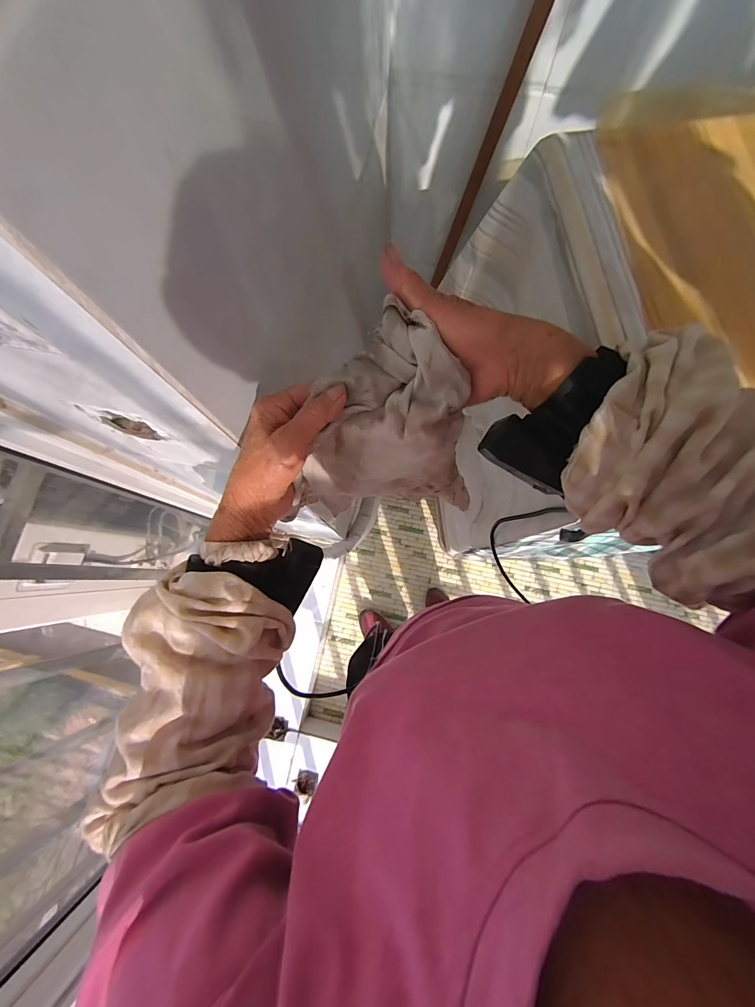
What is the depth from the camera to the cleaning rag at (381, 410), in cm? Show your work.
Edges: (387, 295), (387, 496)
Actual span across the line of sight ≈ 15.8 cm
Span in pixels = 496 − 295 = 201 px
Focal length ≈ 350 px
Distance = focal length × actual span ÷ span in pixels = 350 × 15.8 ÷ 201 = 27.5 cm
